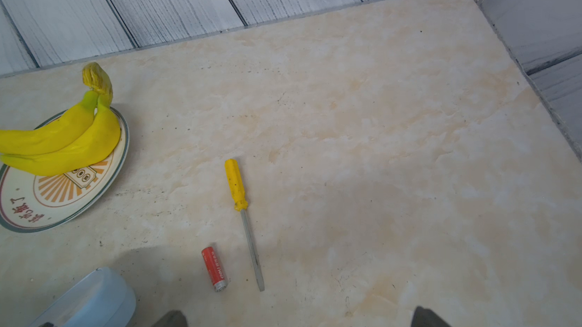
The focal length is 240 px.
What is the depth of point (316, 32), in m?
0.420
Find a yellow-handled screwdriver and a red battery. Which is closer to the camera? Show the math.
Yellow-handled screwdriver: at (235, 184), depth: about 29.5 cm
Red battery: at (212, 263), depth: about 26.2 cm
Compare the depths: 26.2 < 29.5
Closer to the camera: red battery
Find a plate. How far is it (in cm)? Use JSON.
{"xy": [34, 203], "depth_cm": 32.8}
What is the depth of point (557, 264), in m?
0.231
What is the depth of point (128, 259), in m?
0.290
